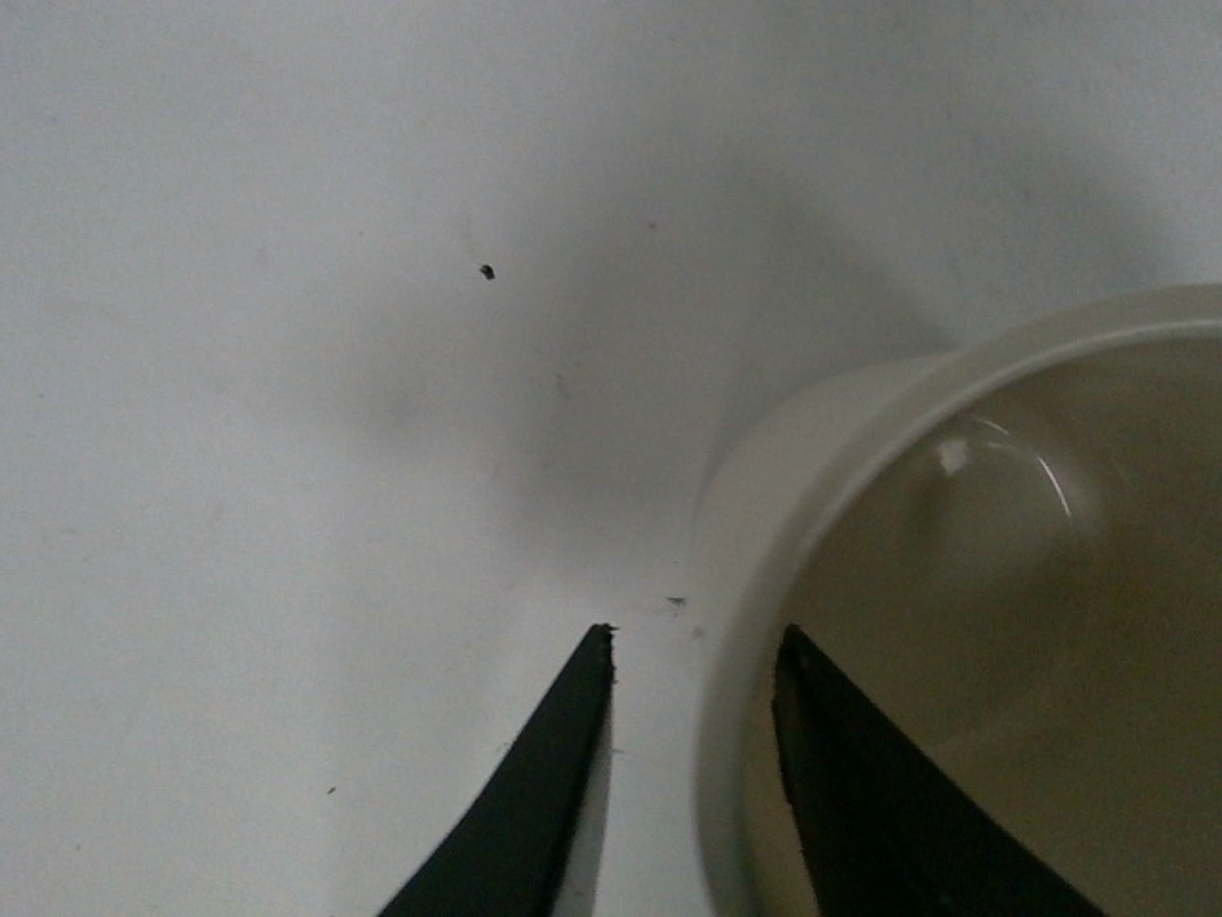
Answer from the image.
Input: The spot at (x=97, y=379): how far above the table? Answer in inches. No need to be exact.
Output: 0in
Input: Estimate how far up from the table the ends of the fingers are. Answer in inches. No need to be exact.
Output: 2in
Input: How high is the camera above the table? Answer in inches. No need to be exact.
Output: 6in
